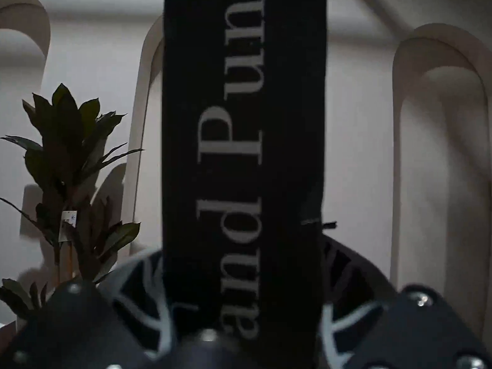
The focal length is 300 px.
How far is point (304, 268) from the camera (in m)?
0.077
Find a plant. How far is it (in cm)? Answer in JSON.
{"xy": [66, 161], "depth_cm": 113.0}
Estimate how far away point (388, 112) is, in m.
1.510
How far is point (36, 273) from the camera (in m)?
1.295
